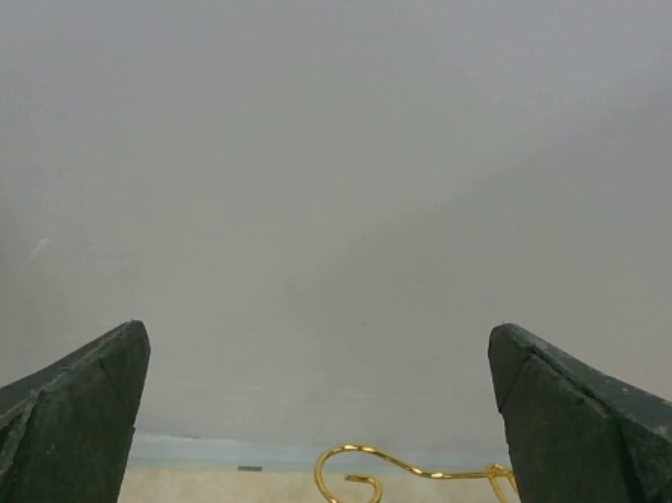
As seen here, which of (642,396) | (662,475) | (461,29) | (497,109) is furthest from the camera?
(497,109)

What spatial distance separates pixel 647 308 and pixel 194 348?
45.7 centimetres

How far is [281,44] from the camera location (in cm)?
41.2

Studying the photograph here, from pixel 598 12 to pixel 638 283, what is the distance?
0.277m

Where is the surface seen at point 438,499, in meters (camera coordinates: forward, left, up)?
(0.650, -0.113, -0.274)

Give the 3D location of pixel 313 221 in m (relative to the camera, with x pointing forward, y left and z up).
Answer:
(0.501, 0.020, 0.025)

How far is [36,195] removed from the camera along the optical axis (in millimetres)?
455

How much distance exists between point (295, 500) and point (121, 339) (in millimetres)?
541

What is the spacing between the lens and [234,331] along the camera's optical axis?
56.4 centimetres

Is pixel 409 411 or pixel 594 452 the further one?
pixel 409 411

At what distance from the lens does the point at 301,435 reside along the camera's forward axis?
66.3 centimetres

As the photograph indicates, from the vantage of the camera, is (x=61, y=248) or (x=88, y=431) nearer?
(x=88, y=431)

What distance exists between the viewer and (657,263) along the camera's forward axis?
0.570 m

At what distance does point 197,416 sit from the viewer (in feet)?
2.049

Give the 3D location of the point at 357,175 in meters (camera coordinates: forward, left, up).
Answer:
(0.481, -0.017, 0.061)

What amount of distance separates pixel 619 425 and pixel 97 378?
94 millimetres

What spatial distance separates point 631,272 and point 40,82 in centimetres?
53.8

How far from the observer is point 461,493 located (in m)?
0.664

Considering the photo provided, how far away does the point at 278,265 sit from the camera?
1.719 ft

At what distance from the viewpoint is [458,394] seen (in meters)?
0.653

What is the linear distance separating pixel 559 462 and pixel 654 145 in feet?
1.519

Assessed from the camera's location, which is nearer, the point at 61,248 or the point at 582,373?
the point at 582,373

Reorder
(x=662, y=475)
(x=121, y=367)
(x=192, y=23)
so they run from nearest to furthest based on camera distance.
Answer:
1. (x=662, y=475)
2. (x=121, y=367)
3. (x=192, y=23)
